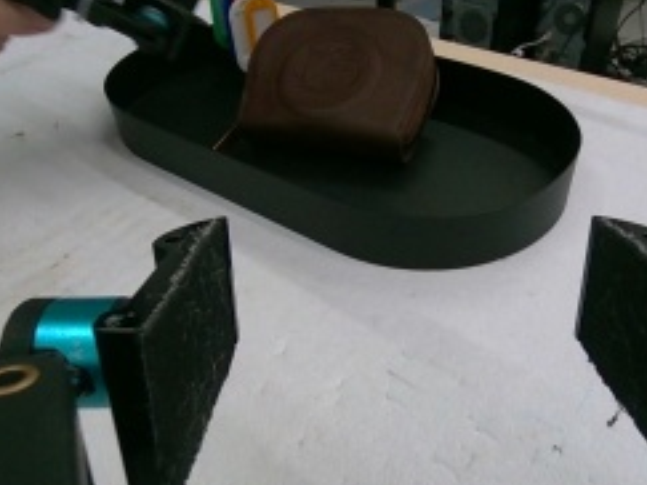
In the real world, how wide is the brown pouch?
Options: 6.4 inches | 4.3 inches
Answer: 4.3 inches
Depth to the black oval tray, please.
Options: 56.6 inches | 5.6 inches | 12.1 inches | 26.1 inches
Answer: 12.1 inches
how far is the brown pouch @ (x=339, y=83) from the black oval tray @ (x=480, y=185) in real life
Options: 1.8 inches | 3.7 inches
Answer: 3.7 inches
